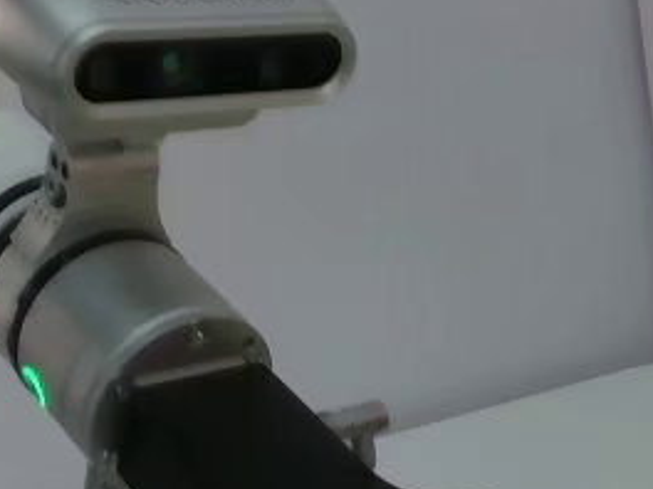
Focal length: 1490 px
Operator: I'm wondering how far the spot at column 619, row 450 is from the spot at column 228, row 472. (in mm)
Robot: About 511 mm.
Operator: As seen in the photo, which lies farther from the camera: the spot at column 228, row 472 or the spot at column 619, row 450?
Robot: The spot at column 619, row 450.
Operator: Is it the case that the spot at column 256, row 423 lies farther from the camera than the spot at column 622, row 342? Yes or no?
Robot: No.
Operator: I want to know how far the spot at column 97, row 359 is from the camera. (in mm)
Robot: About 400 mm.
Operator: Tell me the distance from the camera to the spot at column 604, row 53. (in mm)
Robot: About 946 mm.
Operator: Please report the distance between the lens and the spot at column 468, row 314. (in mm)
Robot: About 953 mm.
